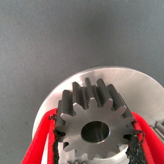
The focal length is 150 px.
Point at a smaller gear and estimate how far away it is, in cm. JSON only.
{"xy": [79, 117], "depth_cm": 7.6}
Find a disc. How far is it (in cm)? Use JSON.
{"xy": [136, 81], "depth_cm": 12.6}
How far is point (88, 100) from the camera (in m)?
0.075
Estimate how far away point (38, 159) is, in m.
0.065
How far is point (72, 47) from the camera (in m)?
0.119
